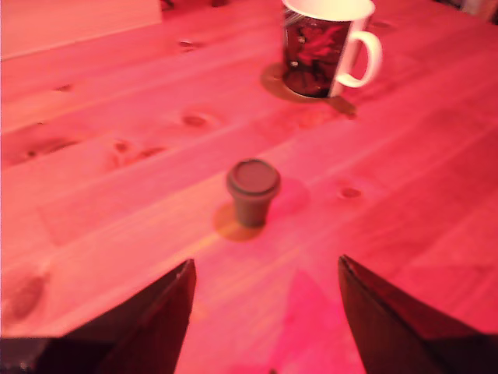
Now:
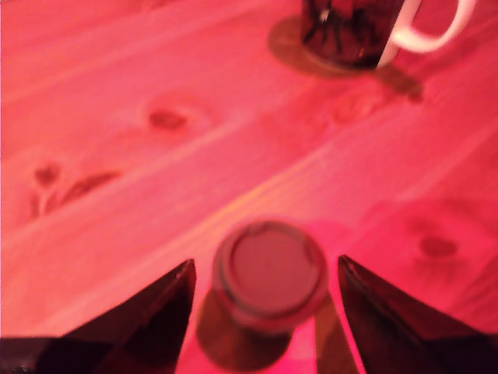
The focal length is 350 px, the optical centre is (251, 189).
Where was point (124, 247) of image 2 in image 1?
[171, 184]
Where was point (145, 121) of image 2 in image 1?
[181, 121]
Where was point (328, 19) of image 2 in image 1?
[297, 65]
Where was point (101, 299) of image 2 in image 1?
[159, 208]
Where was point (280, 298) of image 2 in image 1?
[257, 187]
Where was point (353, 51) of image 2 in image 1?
[313, 85]
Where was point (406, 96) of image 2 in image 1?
[346, 114]
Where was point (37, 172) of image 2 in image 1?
[116, 145]
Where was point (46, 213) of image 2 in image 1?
[122, 166]
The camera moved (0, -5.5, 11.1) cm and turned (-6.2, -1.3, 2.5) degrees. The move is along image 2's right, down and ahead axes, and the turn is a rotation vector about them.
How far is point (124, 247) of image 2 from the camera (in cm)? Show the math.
Match in image 1: (171, 184)
Lens distortion: small
Corrected for the turn = (171, 184) rotated by (6.2, 1.3, -2.5) degrees = (178, 149)
Parallax in y = 149 - 247 = -98 px
Pixels from centre = 149 - 189 = -40 px
Depth = (focal length × move down - pixels from centre × move ahead) / parallax = (350 × (-5.5) - (-40) × 11.1) / (-98) = (-1925 - (-444)) / (-98) = -1481 / (-98) = 15.1 cm
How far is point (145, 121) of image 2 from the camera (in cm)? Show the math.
Match in image 1: (181, 121)
Lens distortion: small
Corrected for the turn = (181, 121) rotated by (6.2, 1.3, -2.5) degrees = (184, 84)
Parallax in x = 184 - 145 = 39 px
Pixels from centre = 184 - 251 = -67 px
Depth = (focal length × move right - pixels from centre × move ahead) / parallax = (350 × 0 - (-67) × 11.1) / 39 = (0 - (-743.7)) / 39 = 743.7 / 39 = 19.1 cm
